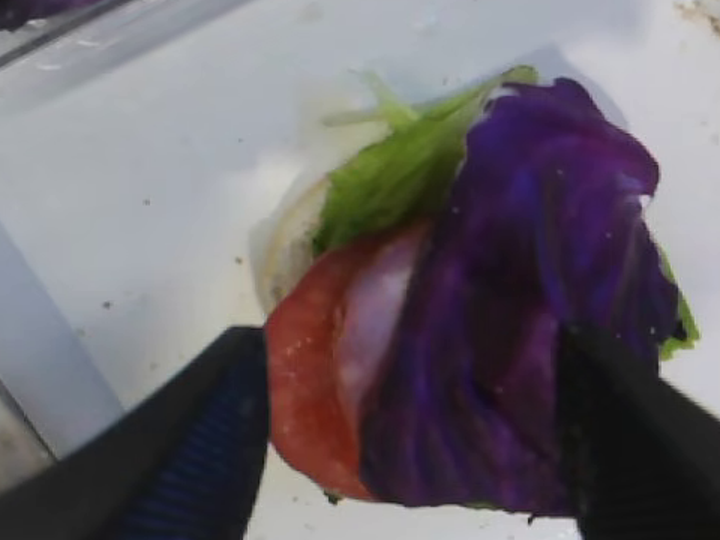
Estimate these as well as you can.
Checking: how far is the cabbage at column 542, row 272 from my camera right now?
It's roughly 14.4 cm from the lens.

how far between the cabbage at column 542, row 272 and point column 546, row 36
Best guess: 7.1 cm.

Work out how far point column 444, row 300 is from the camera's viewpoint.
It's about 15.1 cm away.

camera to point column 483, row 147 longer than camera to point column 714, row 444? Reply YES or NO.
YES

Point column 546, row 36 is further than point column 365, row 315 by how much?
It's 2.6 cm farther away.

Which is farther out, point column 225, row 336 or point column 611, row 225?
Point column 611, row 225 is deeper.

